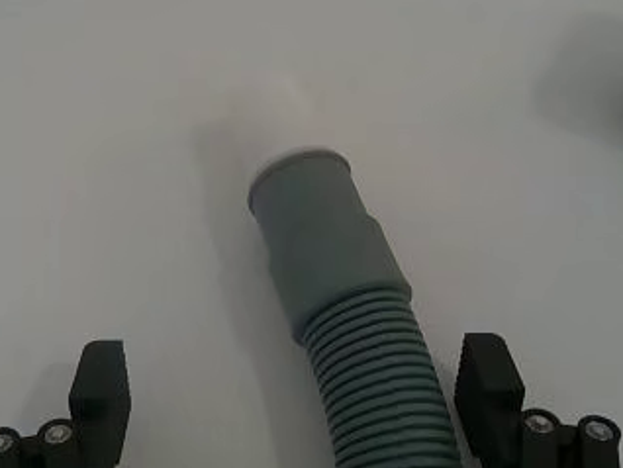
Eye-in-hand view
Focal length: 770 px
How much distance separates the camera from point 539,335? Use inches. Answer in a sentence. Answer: The depth is 7 inches.
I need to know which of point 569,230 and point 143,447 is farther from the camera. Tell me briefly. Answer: Point 569,230, by depth.
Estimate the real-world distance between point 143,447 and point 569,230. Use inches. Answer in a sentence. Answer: It comes to 4 inches.
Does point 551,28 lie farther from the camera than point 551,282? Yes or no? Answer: Yes.
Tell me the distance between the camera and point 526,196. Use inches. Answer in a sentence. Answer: I'd estimate 8 inches.
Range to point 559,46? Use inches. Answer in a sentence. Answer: It's roughly 9 inches from the lens.
